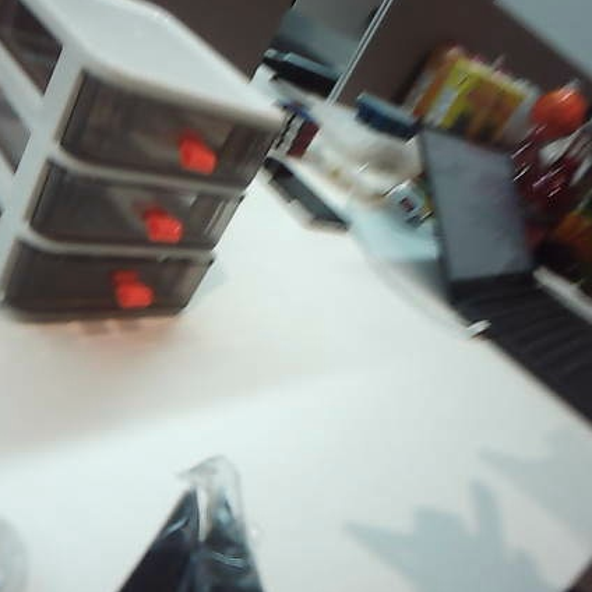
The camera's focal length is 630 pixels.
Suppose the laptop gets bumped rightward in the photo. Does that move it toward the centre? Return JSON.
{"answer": "no"}

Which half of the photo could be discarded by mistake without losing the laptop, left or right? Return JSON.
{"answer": "left"}

